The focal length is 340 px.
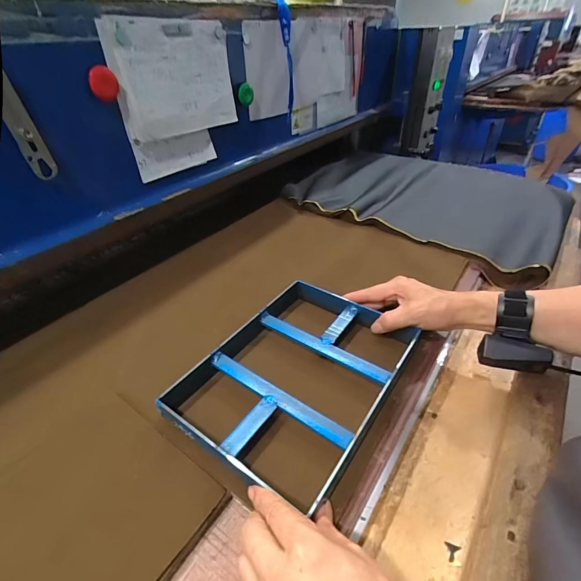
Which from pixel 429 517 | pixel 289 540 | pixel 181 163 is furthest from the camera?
pixel 181 163

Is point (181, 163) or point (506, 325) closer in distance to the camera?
point (506, 325)

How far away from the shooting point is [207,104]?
1.960ft

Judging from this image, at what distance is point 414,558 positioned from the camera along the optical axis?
0.31m

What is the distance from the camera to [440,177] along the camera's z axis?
930 millimetres

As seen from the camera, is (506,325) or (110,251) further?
(110,251)

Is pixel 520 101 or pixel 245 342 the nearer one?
pixel 245 342

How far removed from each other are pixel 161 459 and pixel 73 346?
22.5cm

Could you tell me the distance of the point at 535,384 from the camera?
16.25 inches

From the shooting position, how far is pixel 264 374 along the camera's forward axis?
1.412 feet

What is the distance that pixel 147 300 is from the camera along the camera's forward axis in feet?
1.78

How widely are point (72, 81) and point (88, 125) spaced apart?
5.5 cm

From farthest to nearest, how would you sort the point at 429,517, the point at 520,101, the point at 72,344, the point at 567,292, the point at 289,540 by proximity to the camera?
the point at 520,101 > the point at 72,344 > the point at 567,292 > the point at 429,517 > the point at 289,540

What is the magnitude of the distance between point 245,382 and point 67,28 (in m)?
0.48

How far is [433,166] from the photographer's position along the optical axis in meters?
0.98

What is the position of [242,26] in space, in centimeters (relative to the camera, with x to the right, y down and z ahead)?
(-8.7, -47.6, 61.4)

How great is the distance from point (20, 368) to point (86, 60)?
408 mm

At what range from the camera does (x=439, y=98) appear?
1.26 metres

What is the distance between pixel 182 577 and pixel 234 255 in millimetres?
479

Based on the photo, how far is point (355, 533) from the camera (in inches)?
12.75

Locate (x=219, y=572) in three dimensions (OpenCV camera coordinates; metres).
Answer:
(-0.059, 0.232, 0.283)

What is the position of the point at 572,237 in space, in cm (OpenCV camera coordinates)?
(60.2, -11.4, 73.4)

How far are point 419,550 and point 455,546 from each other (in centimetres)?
3.3
